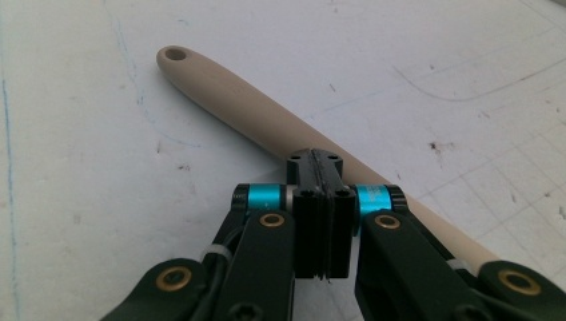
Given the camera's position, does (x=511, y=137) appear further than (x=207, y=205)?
Yes

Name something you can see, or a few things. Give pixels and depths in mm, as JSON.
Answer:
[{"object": "handle", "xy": [240, 106], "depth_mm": 116}]

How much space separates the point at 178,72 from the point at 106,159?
4.7 centimetres

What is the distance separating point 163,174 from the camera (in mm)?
116

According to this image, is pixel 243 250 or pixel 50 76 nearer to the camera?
pixel 243 250

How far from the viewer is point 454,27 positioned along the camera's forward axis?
0.628 feet

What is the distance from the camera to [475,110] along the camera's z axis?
15.1 cm

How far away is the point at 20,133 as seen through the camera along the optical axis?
0.392ft

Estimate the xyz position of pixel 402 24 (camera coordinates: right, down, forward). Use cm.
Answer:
(7.9, -8.8, 18.7)

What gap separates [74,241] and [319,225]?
0.085 meters

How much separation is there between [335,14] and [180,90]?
0.114m

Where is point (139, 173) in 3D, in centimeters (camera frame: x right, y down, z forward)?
(-5.7, 0.6, 11.5)

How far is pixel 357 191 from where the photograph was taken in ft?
0.272

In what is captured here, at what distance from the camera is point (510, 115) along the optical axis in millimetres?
152

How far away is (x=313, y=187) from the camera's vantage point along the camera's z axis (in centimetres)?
8.0

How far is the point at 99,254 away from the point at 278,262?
0.244 feet

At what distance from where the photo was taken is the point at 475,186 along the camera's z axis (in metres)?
0.126

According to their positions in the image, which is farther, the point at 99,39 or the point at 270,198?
the point at 99,39
